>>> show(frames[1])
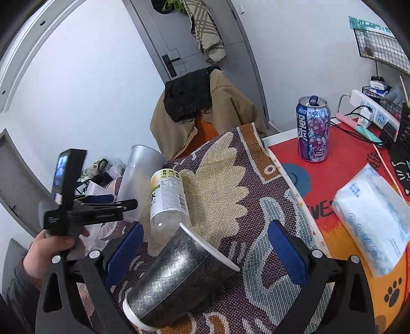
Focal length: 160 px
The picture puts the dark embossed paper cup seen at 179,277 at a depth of 5 inches.
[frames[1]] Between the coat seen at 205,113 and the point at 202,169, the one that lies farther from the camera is the coat seen at 205,113.
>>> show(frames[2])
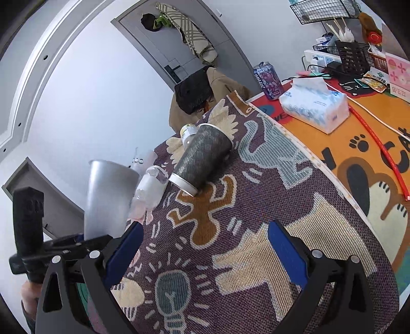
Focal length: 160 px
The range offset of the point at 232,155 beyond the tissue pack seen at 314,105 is 5 inches.
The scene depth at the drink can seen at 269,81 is 14 inches.
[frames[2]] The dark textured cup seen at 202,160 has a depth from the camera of 12 inches.
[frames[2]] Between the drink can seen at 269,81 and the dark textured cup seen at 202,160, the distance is 12 inches.
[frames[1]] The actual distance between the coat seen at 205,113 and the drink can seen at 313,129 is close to 22 inches.
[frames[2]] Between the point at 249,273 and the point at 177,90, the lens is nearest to the point at 249,273.
